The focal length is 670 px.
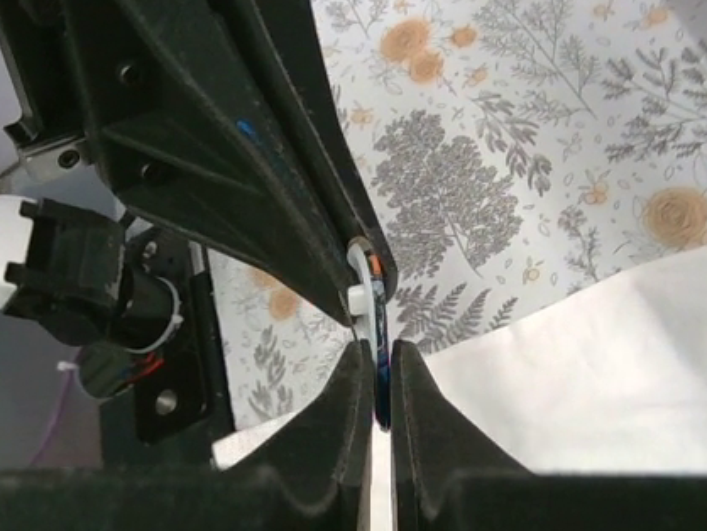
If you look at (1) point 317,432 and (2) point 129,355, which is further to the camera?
(2) point 129,355

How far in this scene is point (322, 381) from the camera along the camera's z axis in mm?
471

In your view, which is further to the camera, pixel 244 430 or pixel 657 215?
pixel 244 430

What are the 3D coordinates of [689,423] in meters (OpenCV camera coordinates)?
(0.180, 0.085, 0.344)

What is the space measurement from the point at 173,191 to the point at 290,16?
6.0 centimetres

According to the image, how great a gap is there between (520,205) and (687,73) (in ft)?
0.454

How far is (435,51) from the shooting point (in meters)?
0.540

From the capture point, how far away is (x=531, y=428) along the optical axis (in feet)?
1.260

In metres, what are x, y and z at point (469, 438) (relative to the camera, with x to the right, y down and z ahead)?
(0.016, 0.023, 0.089)

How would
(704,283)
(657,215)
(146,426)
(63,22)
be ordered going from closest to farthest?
1. (63,22)
2. (704,283)
3. (657,215)
4. (146,426)

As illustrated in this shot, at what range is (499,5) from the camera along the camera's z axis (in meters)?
0.526

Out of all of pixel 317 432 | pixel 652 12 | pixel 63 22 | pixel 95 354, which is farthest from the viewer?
pixel 95 354

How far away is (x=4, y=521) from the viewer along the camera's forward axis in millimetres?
33

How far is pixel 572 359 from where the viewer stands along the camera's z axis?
38.7cm

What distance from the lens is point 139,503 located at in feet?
0.110

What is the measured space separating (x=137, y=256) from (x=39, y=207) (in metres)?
0.150

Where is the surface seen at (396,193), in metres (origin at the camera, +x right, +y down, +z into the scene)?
(0.033, -0.054, 0.503)

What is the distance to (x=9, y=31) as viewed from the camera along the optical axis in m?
0.162

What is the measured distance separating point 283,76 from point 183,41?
0.024 meters

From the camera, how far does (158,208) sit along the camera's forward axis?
184mm

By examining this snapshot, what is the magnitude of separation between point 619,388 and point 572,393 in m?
0.027

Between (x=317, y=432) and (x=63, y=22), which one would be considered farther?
(x=63, y=22)

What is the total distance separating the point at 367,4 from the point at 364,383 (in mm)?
554
